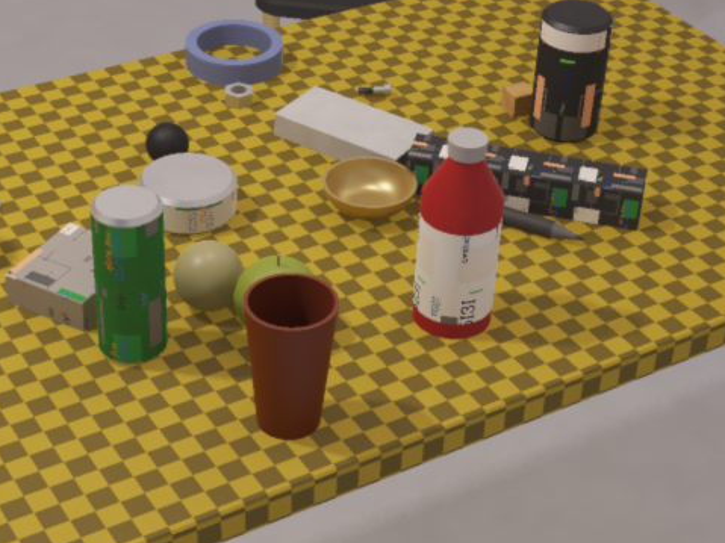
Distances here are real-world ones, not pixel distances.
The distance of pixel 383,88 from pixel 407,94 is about 0.03 m.
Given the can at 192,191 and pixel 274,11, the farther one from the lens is pixel 274,11.
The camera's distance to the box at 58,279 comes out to 1.25 m.
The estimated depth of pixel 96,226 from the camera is 1.14 m.
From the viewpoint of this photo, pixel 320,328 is 1.09 m away.
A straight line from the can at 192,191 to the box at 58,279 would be 0.16 m long.
